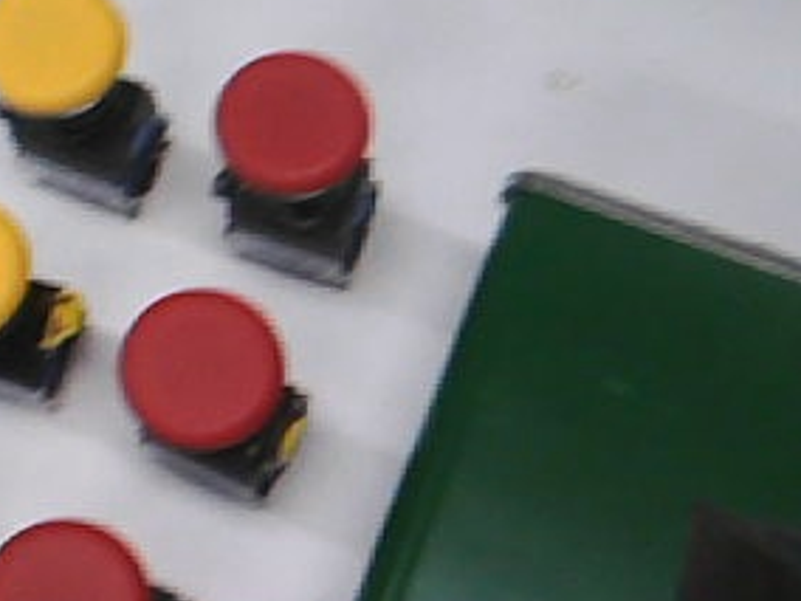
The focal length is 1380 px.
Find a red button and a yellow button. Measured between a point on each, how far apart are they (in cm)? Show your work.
Red button: at (291, 119), depth ≈ 32.7 cm
Yellow button: at (52, 35), depth ≈ 33.9 cm
Gap across the image ≈ 6.3 cm
Depth gap = 33.9 − 32.7 = 1.2 cm
Total distance = √(gap across the image² + depth gap²) = √(6.3² + 1.2²) = 6.4 cm
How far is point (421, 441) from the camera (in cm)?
31.1
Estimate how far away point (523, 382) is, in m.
0.308
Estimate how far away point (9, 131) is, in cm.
37.5
